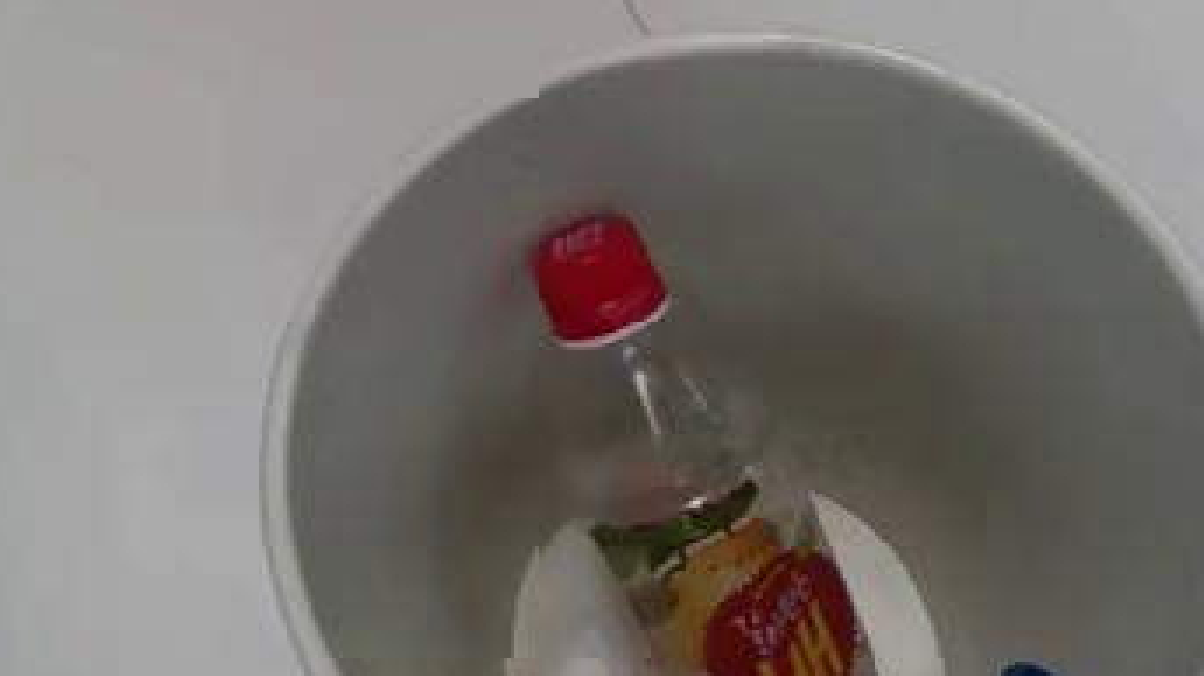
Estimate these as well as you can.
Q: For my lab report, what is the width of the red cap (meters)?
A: 0.031
